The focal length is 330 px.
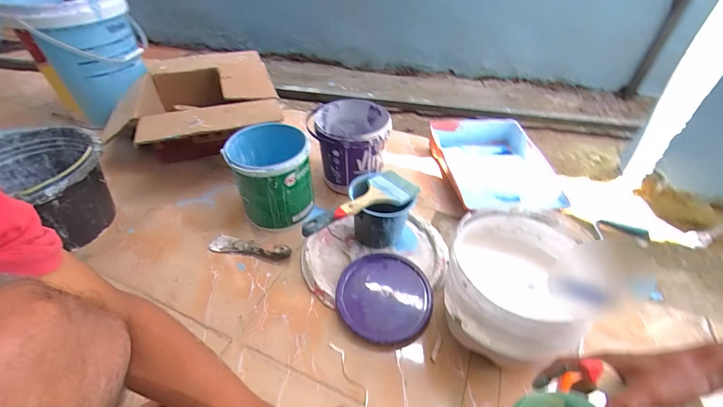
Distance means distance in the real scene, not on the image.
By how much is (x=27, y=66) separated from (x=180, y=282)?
1672 millimetres

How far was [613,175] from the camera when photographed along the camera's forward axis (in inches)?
38.51

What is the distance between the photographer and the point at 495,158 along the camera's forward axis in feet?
3.271

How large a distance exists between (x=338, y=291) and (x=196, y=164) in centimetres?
63.2

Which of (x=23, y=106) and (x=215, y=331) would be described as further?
(x=23, y=106)

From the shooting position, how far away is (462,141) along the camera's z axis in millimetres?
1074

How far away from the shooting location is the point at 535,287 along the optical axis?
0.593 m

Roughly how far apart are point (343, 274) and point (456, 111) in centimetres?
78.1

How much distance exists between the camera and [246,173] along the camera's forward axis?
0.677m

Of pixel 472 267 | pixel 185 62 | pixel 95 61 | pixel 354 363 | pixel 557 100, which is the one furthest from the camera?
pixel 557 100

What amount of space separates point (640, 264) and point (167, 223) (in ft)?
3.626

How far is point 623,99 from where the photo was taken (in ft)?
4.306

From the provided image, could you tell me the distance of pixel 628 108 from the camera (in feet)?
4.285

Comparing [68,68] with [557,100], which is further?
[557,100]

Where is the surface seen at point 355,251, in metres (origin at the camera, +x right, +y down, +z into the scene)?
(-0.013, 0.108, 0.738)

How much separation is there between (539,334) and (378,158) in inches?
20.24

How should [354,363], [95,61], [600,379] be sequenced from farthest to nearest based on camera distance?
[95,61]
[354,363]
[600,379]

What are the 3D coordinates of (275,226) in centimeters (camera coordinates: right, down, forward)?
(-20.3, 5.3, 78.5)

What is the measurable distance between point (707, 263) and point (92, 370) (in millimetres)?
1084

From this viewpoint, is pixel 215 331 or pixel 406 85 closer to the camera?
pixel 215 331

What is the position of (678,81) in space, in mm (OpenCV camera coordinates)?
(778, -300, 815)

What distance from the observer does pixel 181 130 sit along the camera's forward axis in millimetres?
809

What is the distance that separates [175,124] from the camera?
83.6cm
